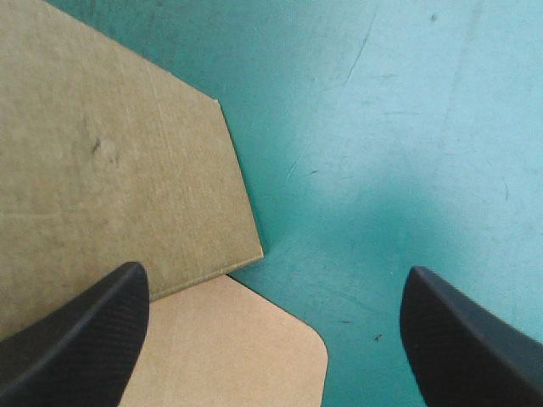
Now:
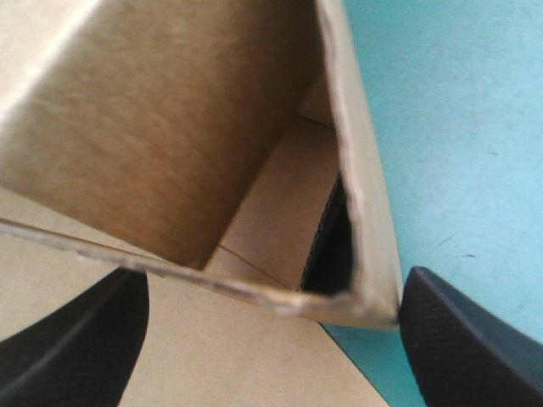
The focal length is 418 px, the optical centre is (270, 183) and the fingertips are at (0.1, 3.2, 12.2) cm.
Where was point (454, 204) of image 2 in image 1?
[292, 133]
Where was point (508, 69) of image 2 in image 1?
out of view
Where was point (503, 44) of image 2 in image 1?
out of view
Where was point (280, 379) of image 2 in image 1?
[201, 323]
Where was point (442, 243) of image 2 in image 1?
[291, 169]
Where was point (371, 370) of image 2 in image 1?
[263, 289]
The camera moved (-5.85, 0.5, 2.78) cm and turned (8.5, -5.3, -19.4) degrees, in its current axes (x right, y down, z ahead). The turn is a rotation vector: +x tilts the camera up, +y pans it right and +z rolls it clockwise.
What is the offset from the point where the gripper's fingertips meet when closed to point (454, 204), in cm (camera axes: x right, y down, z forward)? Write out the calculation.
Match in image 1: (292, 133)
Lens distortion: small
Without the rotation = (292, 133) rotated by (-8.5, 5.3, 19.4) degrees = (335, 211)
Shift in x = 335 - 454 = -119 px
Pixels from centre = 335 - 270 = 65 px
Depth = (focal length · move right - pixels from centre · move ahead) / shift = (418 · (-5.85) - 65 · 2.78) / (-119) = (-2445.3 - 180.7) / (-119) = -2626 / (-119) = 22.1 cm
Right of the camera = (x - centre x) · depth / focal length = (454 - 270) · 22.1 / 418 = 9.7 cm
Down from the camera = (y - centre y) · depth / focal length = (204 - 183) · 22.1 / 418 = 1.1 cm
Offset = (right, down, depth) - fingertips = (9.7, 1.1, 22.1) - (0.1, 3.2, 12.2) = (9.6, -2.1, 9.9) cm
Between the fingers? no
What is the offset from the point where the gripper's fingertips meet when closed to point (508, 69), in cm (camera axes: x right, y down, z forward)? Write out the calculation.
Match in image 1: out of view, so can't triangulate
Depth by eye ≈ 23.2 cm
Right of the camera ≈ 13.1 cm
Down from the camera ≈ -6.2 cm
Offset = (right, down, depth) - fingertips = (13.1, -6.2, 23.2) - (0.1, 3.2, 12.2) = (13.0, -9.4, 11.0) cm
Between the fingers? no
